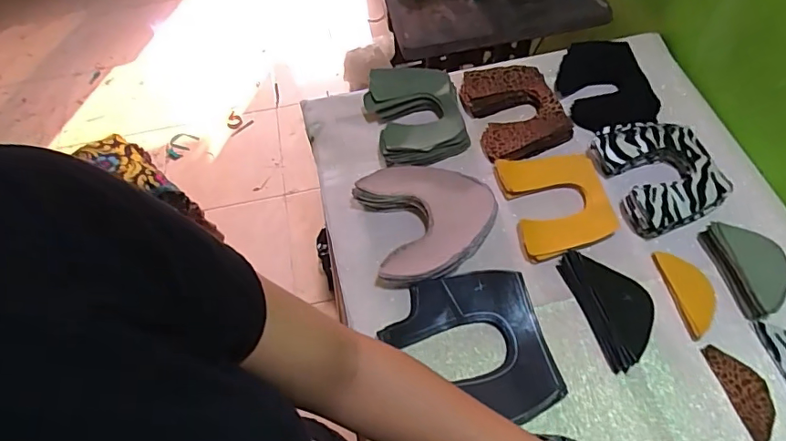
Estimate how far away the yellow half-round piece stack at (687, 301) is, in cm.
60.8
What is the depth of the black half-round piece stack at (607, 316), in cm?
59.5
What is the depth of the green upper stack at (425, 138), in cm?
76.1
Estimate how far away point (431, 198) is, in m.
0.645
